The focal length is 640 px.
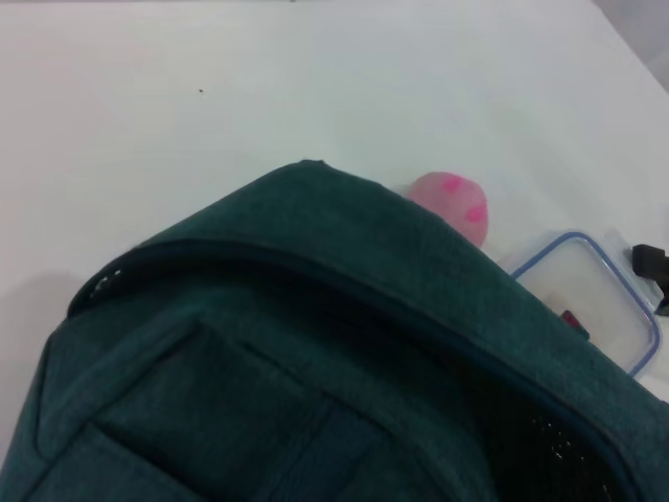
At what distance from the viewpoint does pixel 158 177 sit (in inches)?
14.07

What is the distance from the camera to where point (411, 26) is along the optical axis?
0.570m

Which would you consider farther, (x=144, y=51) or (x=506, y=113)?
(x=506, y=113)

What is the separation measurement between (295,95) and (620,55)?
50.8 centimetres

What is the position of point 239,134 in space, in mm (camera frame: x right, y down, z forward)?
(-56, -75, 405)

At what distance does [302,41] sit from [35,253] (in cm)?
27.0

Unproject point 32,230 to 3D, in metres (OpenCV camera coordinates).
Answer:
(-0.141, -0.011, 0.306)

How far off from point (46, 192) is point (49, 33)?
0.112 meters

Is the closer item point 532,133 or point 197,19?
point 197,19

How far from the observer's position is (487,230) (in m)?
0.447

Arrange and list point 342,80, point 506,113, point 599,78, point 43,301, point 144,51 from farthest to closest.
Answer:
1. point 599,78
2. point 506,113
3. point 342,80
4. point 144,51
5. point 43,301

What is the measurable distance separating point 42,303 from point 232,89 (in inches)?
7.76

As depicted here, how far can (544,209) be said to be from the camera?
0.528 meters

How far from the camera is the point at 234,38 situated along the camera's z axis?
448mm

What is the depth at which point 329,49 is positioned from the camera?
19.54 inches

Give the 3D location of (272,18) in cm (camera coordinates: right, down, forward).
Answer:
(-4.2, -17.6, 48.0)

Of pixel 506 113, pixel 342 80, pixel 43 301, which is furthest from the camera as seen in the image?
pixel 506 113

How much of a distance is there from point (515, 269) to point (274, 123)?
0.205m

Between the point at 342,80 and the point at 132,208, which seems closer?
the point at 132,208

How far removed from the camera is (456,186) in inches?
16.74

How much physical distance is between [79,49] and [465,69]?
1.120 ft

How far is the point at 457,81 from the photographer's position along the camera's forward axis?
56.3cm

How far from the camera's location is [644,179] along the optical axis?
0.640 metres
